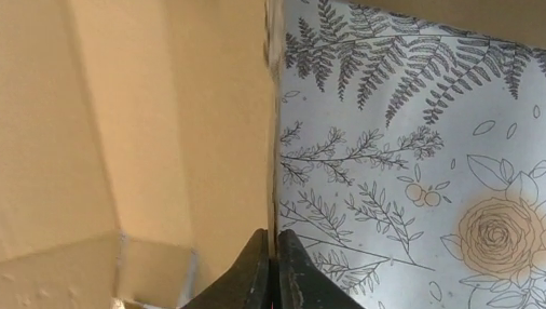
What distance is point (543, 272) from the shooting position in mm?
231

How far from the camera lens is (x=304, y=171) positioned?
0.277 m

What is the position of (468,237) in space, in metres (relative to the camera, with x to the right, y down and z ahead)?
(0.104, 0.044, 0.244)

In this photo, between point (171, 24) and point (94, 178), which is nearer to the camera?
point (171, 24)

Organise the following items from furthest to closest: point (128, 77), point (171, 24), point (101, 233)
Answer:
point (101, 233), point (128, 77), point (171, 24)

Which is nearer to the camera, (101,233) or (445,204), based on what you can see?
(445,204)

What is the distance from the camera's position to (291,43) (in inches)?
11.35

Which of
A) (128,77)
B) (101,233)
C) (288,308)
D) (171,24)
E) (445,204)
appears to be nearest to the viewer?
(288,308)

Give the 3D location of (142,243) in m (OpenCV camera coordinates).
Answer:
(-0.079, 0.054, 0.281)

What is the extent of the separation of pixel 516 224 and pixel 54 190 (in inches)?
9.58

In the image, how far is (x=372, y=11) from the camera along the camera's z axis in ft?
0.898

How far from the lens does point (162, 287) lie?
27.8 cm

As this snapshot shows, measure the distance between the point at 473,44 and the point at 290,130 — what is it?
0.364 ft

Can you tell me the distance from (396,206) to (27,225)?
20.2cm

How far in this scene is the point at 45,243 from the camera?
0.847 feet

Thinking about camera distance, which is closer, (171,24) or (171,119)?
(171,24)

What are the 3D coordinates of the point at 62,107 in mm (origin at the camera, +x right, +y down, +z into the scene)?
(-103, -23, 231)

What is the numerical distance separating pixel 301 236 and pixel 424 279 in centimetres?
7.3

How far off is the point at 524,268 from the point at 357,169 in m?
0.101

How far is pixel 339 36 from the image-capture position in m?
0.279

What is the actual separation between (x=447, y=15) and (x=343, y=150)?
8.9 cm

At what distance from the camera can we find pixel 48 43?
216 millimetres

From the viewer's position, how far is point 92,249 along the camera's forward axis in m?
0.267
